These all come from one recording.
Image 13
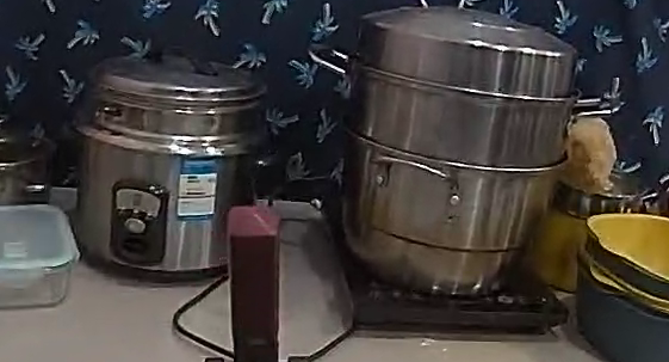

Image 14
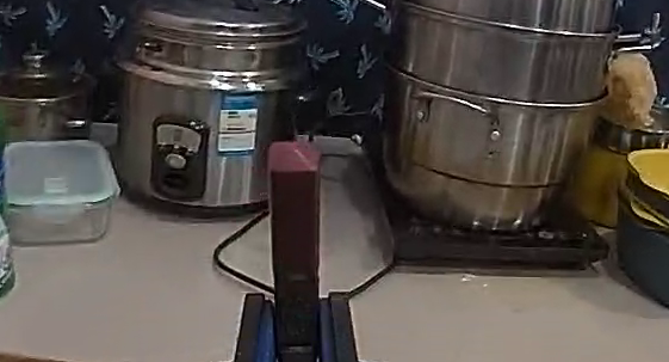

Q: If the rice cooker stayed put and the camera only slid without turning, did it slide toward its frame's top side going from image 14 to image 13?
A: yes
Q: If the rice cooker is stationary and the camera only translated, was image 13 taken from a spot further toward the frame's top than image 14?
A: yes
